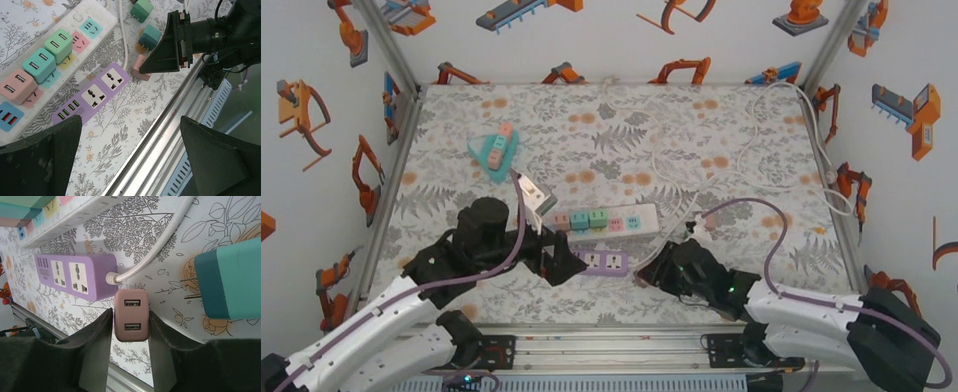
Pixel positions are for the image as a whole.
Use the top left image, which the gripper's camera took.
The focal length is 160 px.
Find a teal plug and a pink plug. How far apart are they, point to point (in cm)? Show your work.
Teal plug: pixel (39, 65), depth ≈ 22.0 cm
Pink plug: pixel (16, 86), depth ≈ 20.5 cm
Difference across the image ≈ 3.7 cm
Depth difference = 22.0 - 20.5 = 1.5 cm
Total distance = √(difference across the image² + depth difference²) = √(3.7² + 1.5²) = 4.0 cm
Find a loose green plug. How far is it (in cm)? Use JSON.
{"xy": [141, 9], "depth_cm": 37.0}
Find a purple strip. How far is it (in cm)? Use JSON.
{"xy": [96, 94], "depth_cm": 28.9}
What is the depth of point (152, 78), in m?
0.377
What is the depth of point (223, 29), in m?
0.258
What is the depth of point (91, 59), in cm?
32.9
